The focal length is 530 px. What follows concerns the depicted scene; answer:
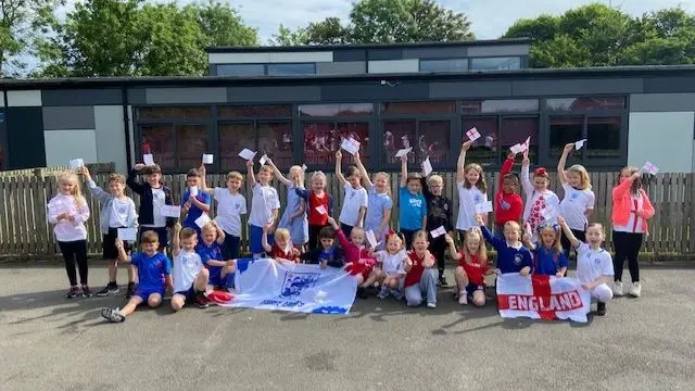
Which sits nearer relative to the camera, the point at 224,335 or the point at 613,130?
the point at 224,335

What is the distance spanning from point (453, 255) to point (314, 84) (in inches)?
372

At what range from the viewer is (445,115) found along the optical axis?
1448cm

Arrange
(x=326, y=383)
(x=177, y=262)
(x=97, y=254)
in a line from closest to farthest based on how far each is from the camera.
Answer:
(x=326, y=383), (x=177, y=262), (x=97, y=254)

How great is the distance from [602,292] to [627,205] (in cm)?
140

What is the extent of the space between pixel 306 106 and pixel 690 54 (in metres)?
45.3

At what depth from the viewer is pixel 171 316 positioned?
562cm

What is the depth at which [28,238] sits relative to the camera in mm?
8625

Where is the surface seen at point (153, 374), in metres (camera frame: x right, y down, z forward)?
(-1.55, 1.43, 4.23)

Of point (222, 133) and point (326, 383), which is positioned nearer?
point (326, 383)

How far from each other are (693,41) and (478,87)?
44.2m

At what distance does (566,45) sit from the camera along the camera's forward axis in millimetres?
49906

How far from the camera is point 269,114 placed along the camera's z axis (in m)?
14.8

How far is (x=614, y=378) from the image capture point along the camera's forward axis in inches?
160

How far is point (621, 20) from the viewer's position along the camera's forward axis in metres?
52.8

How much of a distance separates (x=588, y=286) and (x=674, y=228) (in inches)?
137

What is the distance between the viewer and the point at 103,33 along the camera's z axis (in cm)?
3166

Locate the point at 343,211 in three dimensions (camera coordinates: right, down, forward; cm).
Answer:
(-5, 21, 709)

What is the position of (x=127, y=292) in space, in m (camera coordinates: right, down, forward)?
(-2.68, 1.18, 6.46)

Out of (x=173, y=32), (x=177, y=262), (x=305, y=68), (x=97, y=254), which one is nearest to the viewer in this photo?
(x=177, y=262)

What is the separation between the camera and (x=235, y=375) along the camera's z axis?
4203mm

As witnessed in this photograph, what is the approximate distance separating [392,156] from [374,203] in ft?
25.5

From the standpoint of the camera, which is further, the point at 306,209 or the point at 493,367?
the point at 306,209
